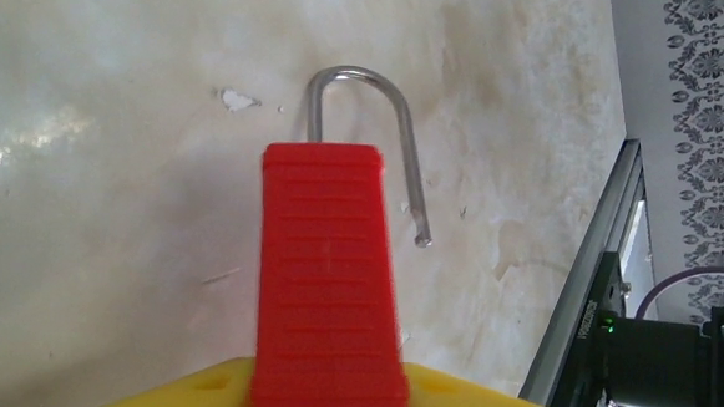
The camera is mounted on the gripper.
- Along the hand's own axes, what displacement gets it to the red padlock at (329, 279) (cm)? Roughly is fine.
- 0 cm right, 3 cm up and 1 cm back to reach the red padlock at (329, 279).
